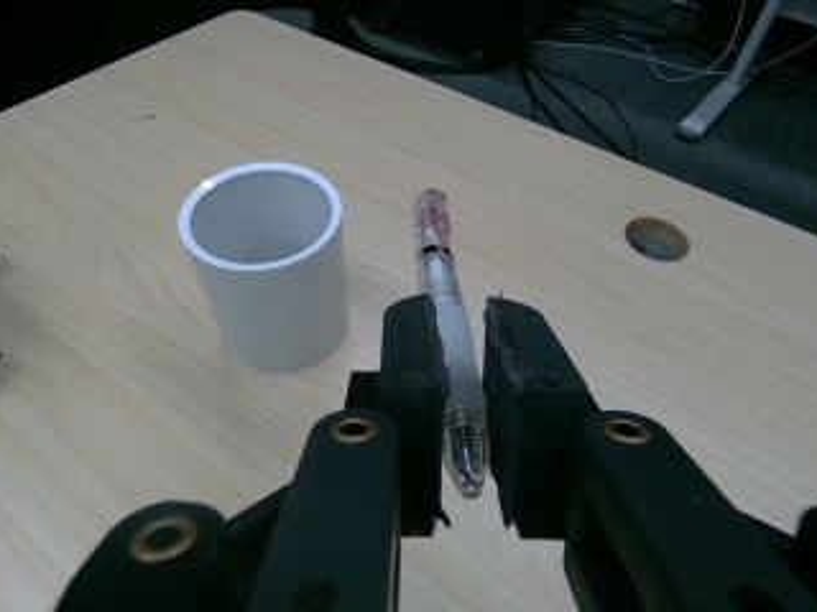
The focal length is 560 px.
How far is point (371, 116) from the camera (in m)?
0.526
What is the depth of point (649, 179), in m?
0.483
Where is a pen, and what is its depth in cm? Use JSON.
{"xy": [465, 447], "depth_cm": 9.1}
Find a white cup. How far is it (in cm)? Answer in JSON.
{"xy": [261, 210], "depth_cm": 34.1}
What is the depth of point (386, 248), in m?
0.415
